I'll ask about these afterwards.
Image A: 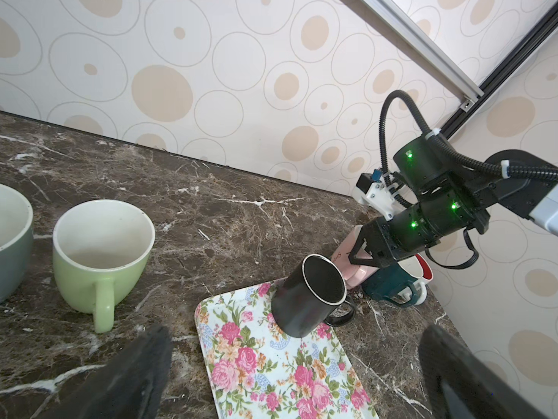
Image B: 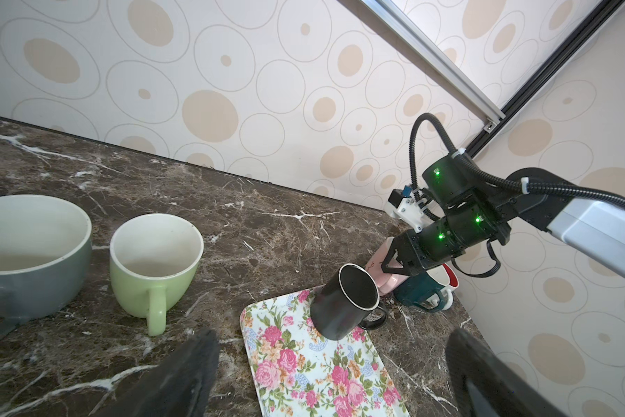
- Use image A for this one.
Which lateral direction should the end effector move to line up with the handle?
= left
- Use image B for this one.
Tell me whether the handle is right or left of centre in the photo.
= left
